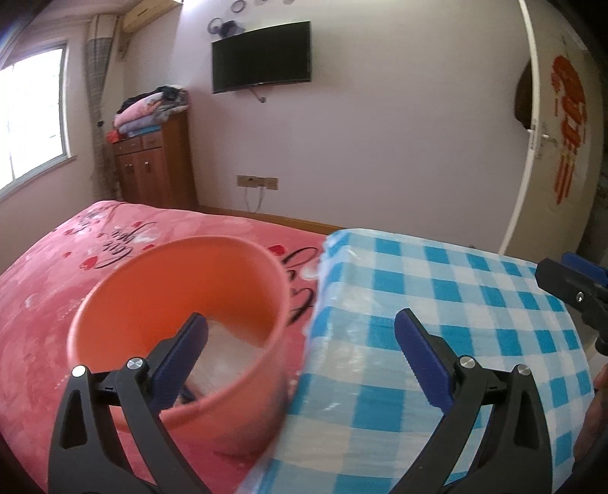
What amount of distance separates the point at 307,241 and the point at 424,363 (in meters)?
0.610

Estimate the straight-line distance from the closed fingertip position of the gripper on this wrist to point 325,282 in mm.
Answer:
282

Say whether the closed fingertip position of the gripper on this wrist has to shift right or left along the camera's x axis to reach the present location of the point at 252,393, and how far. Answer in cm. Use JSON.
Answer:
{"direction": "left", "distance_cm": 3.1}

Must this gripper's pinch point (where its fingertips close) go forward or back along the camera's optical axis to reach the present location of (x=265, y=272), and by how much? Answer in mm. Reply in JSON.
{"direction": "forward", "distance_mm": 98}

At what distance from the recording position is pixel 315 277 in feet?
1.806

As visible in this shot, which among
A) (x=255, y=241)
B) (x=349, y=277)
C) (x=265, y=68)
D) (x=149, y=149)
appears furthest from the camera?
(x=149, y=149)

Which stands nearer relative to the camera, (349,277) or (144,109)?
(349,277)

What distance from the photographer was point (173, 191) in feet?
5.476

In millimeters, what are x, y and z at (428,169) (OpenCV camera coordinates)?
(791, -489, 1224)

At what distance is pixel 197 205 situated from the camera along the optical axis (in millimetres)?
1998

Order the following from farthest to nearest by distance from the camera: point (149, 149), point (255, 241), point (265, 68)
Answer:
point (149, 149) → point (265, 68) → point (255, 241)

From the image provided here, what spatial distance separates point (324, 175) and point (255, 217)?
0.668 meters

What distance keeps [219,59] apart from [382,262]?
1680 millimetres

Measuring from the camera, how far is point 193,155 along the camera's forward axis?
1747 millimetres

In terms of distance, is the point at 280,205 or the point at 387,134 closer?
the point at 387,134

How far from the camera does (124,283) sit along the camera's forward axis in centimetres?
21.0

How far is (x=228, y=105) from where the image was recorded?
1.416 m

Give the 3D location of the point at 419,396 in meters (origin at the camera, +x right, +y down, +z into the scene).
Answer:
(0.141, 0.176, 0.209)

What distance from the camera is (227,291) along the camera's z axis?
27.4 centimetres

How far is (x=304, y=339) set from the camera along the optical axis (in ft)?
1.316

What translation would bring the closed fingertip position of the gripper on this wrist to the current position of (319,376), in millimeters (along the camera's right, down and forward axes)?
(23, 115, 113)

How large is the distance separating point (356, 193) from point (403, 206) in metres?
0.327

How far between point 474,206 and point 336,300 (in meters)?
1.441

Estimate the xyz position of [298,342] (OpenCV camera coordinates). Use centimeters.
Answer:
(-0.3, 16.8, 39.8)

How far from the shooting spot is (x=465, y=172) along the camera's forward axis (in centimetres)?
113.3

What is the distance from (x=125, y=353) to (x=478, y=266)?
639mm

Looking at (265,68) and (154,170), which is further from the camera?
(154,170)
